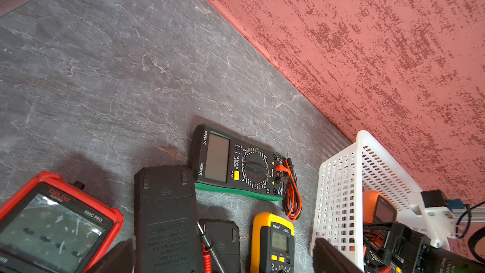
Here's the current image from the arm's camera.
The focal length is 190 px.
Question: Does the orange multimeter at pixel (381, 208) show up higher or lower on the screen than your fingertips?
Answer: higher

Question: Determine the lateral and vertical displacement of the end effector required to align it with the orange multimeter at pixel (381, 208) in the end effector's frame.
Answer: 31.3 centimetres right; 18.4 centimetres down

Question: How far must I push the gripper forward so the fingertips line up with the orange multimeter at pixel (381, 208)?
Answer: 21.0 centimetres

